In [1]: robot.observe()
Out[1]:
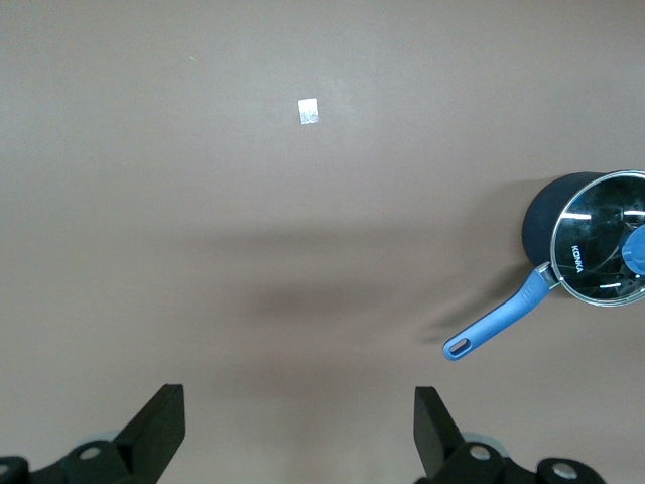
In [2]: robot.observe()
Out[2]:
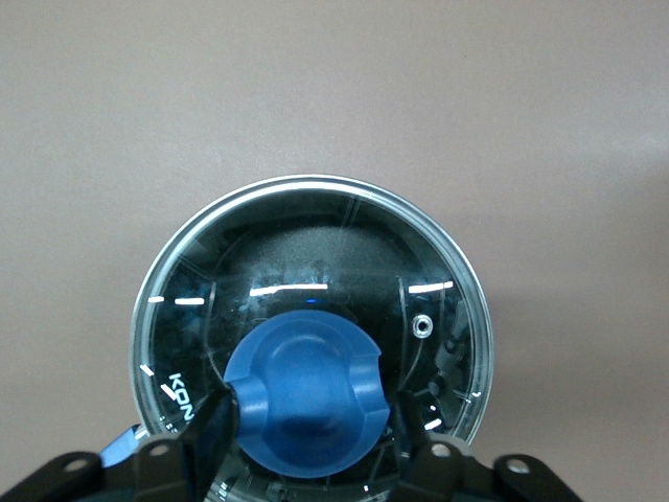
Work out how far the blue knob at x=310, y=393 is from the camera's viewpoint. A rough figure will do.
The depth is 0.14 meters.
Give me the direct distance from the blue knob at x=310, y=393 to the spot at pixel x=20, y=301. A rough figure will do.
I get 0.24 meters.
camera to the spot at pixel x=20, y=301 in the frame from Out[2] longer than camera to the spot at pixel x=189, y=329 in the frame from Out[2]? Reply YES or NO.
YES
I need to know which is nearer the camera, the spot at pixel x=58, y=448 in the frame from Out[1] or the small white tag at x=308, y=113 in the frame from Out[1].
That would be the small white tag at x=308, y=113 in the frame from Out[1].
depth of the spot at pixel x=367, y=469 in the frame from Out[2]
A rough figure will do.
Close to 0.18 meters.
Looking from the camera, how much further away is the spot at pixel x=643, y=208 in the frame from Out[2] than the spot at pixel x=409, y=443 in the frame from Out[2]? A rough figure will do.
Around 0.16 meters, I think.
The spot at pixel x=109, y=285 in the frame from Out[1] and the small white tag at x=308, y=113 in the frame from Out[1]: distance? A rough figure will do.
It comes to 0.38 meters.
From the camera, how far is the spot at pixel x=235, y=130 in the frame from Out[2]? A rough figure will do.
Looks like 0.27 meters.
